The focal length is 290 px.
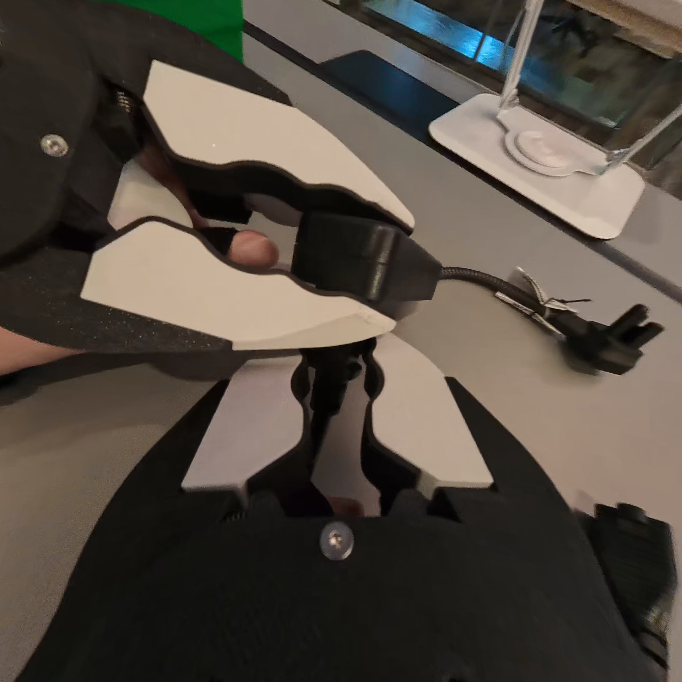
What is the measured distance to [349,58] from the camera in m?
0.379

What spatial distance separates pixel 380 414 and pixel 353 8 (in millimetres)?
3850

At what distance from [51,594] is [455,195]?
37.6cm

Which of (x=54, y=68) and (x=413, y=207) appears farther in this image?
(x=413, y=207)

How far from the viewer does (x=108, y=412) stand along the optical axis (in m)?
0.154

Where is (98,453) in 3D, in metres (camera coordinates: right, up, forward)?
(-0.123, -0.057, 0.145)

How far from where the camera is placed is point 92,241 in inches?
3.31

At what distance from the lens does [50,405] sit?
0.152m

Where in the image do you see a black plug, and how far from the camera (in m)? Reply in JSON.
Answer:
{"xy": [612, 347], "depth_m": 0.184}

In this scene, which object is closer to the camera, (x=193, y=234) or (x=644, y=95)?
(x=193, y=234)

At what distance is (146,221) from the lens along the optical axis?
7.9 cm

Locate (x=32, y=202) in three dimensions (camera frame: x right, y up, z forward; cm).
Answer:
(-7.6, 3.4, 7.1)

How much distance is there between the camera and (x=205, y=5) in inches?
9.10

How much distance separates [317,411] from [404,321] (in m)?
0.106

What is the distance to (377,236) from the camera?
0.091 meters

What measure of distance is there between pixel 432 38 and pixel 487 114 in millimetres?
3063

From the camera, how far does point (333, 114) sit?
0.314m

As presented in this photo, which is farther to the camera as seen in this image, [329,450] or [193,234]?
[329,450]
